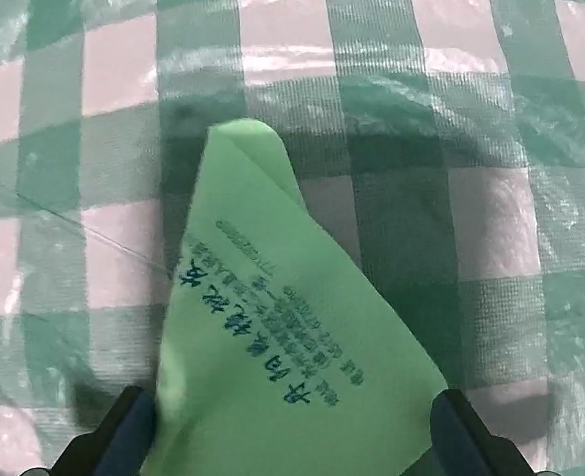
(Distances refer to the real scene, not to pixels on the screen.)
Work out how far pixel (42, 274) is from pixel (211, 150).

7.2 centimeters

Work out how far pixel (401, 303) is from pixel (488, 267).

3.0 centimeters

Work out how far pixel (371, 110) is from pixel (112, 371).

11.6 centimeters

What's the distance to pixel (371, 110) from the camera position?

12.8 centimeters

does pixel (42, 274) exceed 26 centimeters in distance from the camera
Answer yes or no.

no

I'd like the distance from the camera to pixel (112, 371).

12.2 centimeters

